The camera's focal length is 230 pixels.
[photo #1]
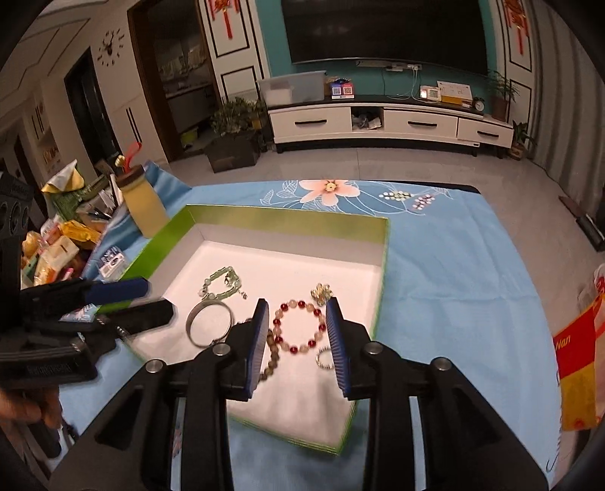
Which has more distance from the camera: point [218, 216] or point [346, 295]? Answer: Point [218, 216].
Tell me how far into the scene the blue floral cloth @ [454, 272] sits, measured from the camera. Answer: 0.235m.
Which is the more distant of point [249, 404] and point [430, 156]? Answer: Point [430, 156].
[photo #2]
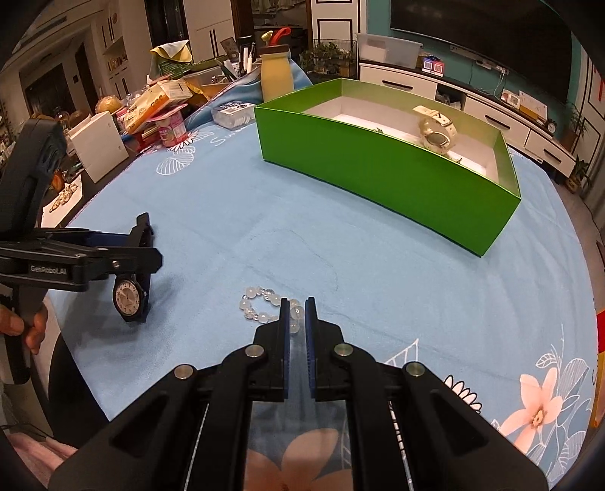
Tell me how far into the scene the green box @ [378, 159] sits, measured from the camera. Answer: 0.179m.
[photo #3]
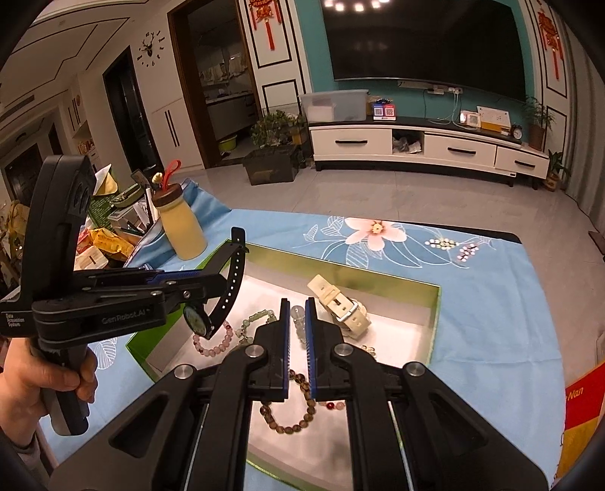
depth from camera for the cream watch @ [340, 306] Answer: 0.214m.
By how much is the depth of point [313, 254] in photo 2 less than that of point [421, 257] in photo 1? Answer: 0.079m.
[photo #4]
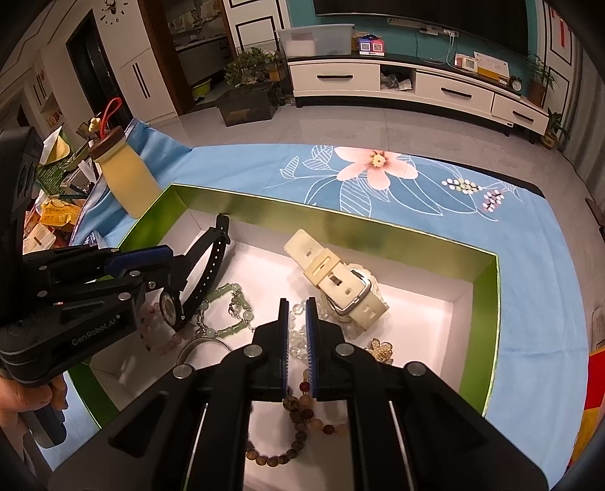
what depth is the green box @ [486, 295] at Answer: 0.103m.
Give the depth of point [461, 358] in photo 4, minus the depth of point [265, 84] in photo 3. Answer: -1.551m.
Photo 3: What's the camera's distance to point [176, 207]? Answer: 0.368m.
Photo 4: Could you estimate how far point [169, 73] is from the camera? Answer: 1.617m.
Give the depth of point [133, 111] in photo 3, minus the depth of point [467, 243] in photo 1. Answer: 2.261m.
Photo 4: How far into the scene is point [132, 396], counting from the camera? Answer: 0.142m.
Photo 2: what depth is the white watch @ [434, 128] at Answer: 0.247m.
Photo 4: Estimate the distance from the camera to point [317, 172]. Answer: 0.283m.
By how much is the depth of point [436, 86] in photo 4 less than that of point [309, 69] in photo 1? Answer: 0.439m.
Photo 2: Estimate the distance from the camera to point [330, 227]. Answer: 0.200m.
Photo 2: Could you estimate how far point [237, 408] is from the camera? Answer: 0.049m.
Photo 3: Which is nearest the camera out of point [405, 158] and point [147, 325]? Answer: Point [147, 325].
